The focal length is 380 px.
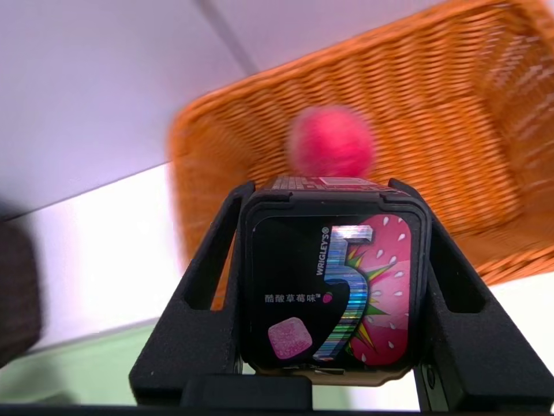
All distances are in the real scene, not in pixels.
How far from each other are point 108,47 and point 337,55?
0.164 meters

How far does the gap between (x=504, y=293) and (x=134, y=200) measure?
1.225ft

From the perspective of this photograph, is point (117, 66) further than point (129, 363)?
No

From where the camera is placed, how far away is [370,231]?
0.076m

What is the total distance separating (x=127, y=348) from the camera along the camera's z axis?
38.1cm

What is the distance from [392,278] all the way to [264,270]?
27 millimetres

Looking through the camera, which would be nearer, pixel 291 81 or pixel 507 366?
pixel 507 366

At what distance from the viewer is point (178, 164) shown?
0.306 m

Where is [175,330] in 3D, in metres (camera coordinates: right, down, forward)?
(-0.019, 0.023, 0.070)

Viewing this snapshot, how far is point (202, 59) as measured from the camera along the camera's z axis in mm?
283

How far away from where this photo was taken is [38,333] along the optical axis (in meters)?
0.412

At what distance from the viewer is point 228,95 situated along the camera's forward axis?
311 mm

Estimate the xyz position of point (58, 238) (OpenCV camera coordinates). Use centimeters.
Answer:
(-25.5, 3.6, 44.1)

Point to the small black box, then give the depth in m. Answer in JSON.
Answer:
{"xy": [332, 289], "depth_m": 0.078}

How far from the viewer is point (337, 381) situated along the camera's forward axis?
81mm

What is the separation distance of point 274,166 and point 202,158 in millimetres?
78

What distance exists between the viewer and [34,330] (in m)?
0.403

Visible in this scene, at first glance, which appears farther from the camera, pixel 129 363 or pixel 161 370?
pixel 129 363
